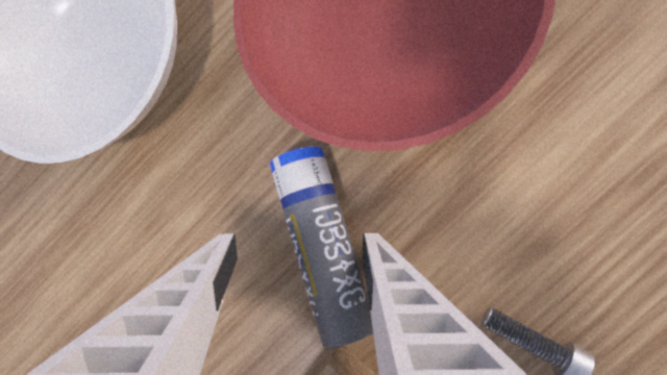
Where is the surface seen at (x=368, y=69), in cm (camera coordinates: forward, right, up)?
(16.0, 1.4, 4.6)

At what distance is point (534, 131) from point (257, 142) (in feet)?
0.354

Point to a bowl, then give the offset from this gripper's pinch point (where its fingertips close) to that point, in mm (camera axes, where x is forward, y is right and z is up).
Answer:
(387, 64), offset (4, 34, 70)

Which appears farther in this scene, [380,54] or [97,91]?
[97,91]

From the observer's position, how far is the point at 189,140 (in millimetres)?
178

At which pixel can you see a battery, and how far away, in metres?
(322, 247), 0.141 metres

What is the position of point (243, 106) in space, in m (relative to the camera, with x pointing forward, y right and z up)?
(0.174, -0.039, 0.035)

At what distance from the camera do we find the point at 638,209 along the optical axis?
0.140 meters

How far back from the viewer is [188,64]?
0.595 feet

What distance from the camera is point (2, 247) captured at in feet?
0.640

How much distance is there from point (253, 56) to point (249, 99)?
0.097 feet

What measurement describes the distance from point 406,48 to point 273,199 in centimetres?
8.0

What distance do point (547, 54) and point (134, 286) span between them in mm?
192

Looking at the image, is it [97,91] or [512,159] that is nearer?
[512,159]

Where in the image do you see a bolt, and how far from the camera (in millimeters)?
[540, 345], 134 millimeters

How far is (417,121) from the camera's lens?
0.144m

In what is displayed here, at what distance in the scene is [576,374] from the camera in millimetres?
129

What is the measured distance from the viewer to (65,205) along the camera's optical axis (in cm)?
18.9

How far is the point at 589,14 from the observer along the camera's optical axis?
0.485 feet
